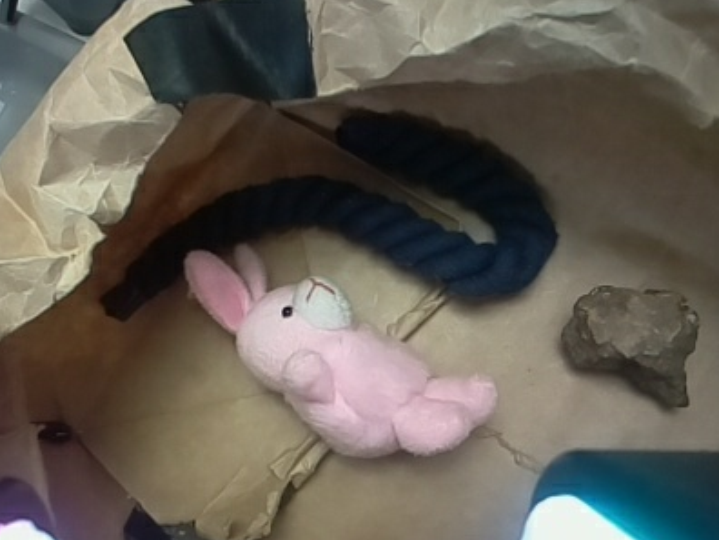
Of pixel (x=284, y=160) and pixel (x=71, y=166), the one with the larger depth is pixel (x=284, y=160).
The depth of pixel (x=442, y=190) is 213 millimeters.
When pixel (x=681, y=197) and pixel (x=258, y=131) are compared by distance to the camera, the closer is pixel (x=681, y=197).
